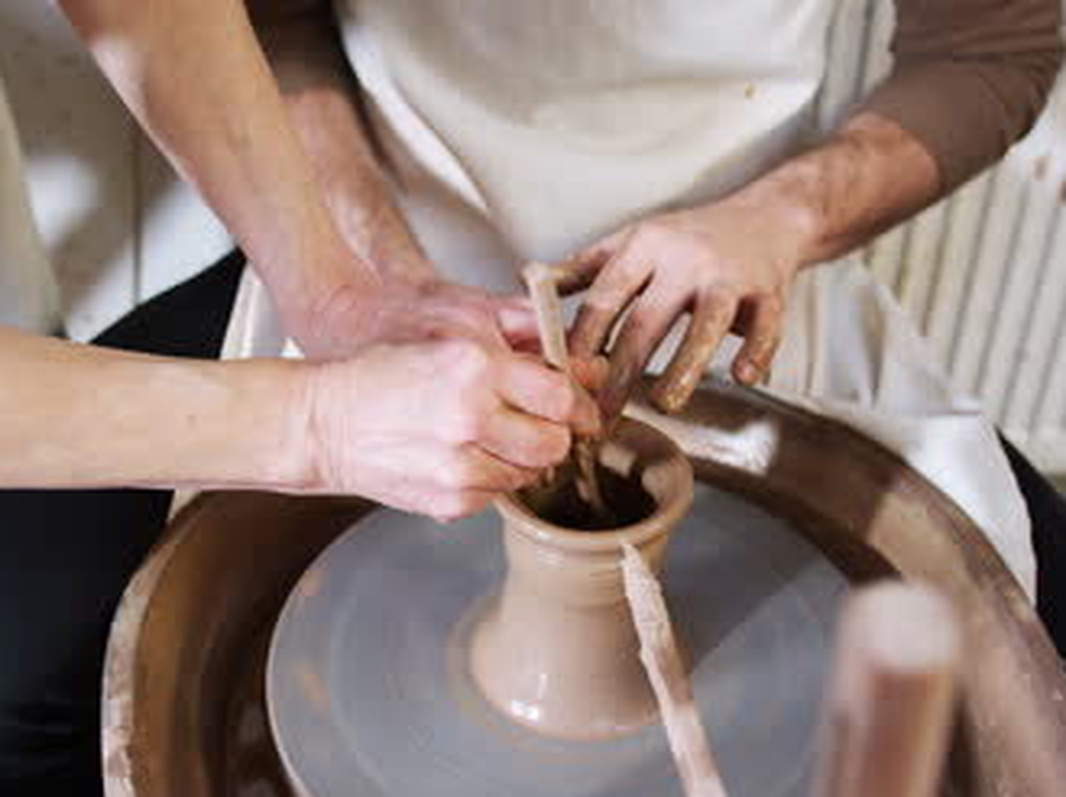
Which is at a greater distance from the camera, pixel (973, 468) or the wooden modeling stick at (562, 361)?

Pixel (973, 468).

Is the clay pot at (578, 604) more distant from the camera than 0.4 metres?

Yep.

